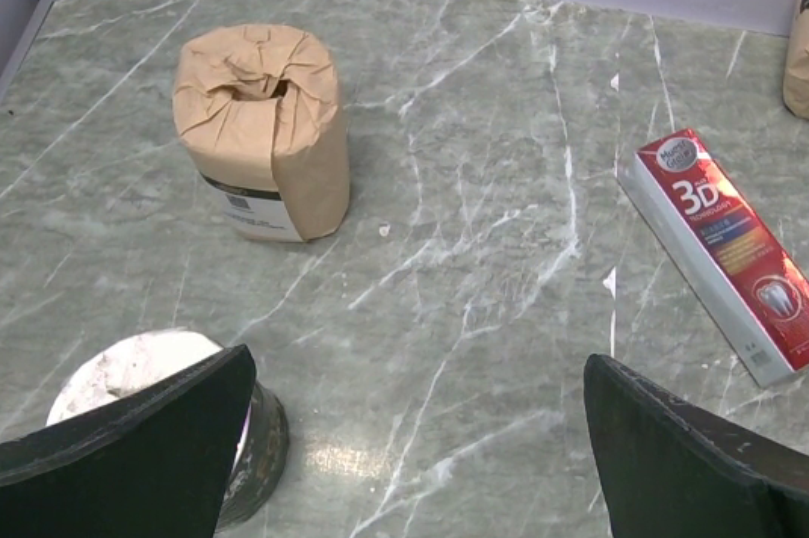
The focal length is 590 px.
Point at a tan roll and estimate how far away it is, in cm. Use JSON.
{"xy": [257, 117], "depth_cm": 34.2}
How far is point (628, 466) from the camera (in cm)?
11.5
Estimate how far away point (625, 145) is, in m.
0.50
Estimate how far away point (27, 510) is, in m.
0.07
